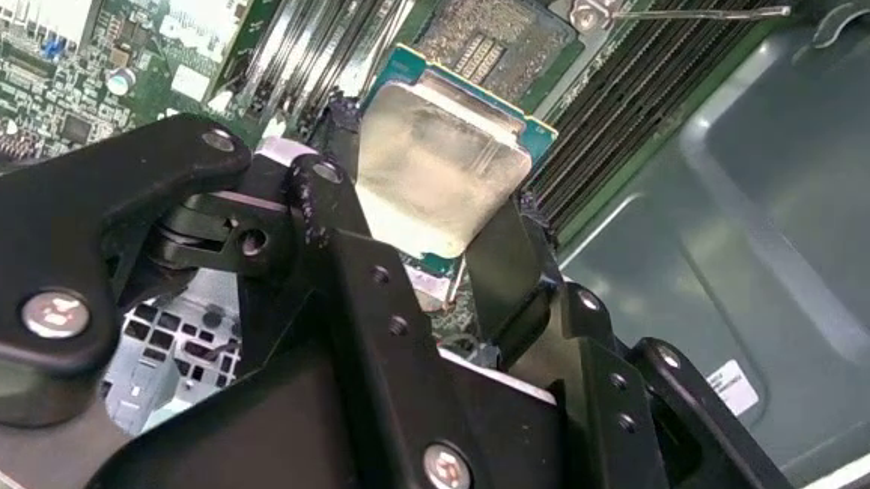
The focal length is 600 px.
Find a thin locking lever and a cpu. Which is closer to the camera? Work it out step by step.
Thin locking lever: at (705, 14), depth ≈ 21.9 cm
Cpu: at (441, 166), depth ≈ 14.5 cm
Comparison: 14.5 < 21.9
Answer: cpu
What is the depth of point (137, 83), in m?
0.24
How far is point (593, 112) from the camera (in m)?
0.25
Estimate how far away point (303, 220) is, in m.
0.10
